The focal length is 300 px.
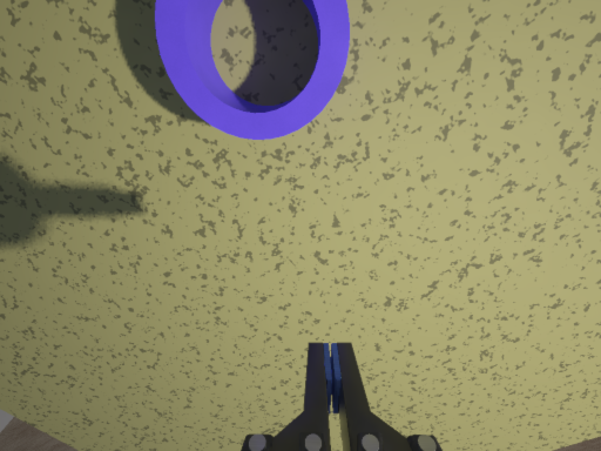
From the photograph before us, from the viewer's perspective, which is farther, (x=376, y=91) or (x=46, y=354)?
(x=46, y=354)

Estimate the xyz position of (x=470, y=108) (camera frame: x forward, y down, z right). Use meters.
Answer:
(0.222, -0.088, 0.127)

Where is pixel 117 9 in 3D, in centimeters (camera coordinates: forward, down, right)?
(20.1, -14.6, -12.4)

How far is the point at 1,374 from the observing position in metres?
0.381

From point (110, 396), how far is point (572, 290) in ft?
1.825

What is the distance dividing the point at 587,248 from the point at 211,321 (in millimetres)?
376

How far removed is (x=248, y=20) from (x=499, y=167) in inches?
8.73

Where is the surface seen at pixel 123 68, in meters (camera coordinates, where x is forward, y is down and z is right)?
(0.218, -0.115, -0.130)

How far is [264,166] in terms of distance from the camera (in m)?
0.247

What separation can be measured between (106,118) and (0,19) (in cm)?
8.5

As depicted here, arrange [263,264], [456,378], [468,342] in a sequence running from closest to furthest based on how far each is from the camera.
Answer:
[263,264], [468,342], [456,378]

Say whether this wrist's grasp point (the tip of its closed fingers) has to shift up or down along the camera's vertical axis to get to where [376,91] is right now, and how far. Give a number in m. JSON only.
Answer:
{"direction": "up", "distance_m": 0.153}

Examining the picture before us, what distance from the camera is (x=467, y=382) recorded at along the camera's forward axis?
36.0cm

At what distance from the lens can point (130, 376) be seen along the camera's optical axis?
1.230ft

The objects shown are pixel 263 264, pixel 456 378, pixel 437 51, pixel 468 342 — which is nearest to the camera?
pixel 437 51

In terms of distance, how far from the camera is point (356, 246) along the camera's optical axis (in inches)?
10.99

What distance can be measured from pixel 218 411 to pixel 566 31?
52.1 cm

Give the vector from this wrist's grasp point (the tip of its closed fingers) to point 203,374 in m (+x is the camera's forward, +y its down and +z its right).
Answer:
(0.249, 0.131, -0.132)

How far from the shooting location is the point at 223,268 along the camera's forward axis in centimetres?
29.5

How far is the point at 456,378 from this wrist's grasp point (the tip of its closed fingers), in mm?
325

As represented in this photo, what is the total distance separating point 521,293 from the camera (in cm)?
29.8

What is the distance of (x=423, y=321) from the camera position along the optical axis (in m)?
0.319

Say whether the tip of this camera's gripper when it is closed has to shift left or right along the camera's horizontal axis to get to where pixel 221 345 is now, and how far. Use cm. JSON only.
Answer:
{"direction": "left", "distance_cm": 10.4}

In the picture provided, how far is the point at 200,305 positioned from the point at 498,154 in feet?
1.026

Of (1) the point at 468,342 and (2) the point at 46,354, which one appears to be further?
(2) the point at 46,354

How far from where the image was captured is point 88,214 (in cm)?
27.3

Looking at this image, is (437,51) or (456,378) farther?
(456,378)
